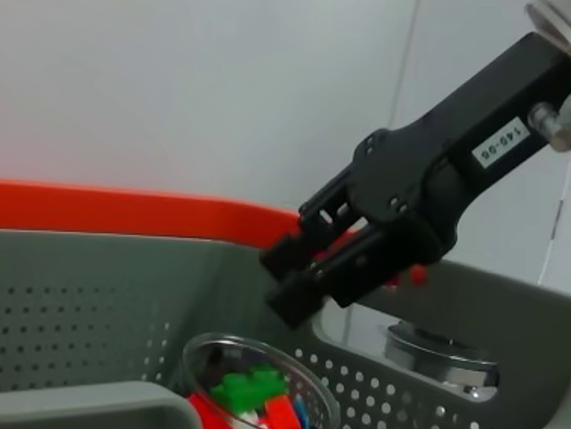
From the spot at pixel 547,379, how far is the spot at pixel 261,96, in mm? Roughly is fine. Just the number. 249
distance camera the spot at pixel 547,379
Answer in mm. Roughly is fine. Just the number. 422
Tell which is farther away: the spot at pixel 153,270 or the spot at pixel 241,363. spot at pixel 153,270
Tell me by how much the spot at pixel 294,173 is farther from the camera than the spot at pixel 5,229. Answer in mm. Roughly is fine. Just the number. 183
